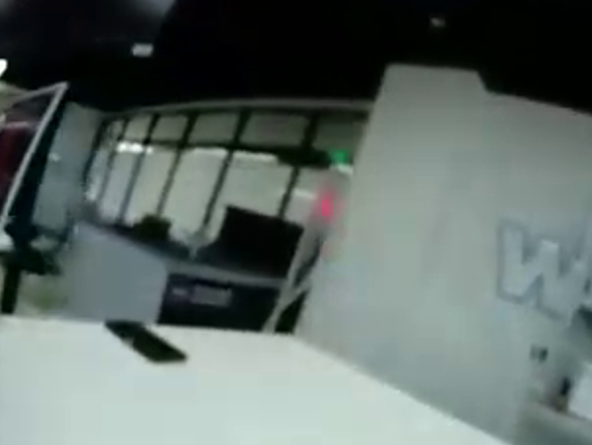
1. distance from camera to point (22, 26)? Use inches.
roughly 21.7 inches
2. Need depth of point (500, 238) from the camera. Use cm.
roughly 246.1 centimeters
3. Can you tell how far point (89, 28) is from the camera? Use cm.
roughly 51.7 centimeters
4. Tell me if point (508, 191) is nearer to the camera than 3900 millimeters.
yes
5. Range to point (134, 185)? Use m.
roughly 5.254 meters
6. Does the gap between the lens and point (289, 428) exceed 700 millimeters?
no
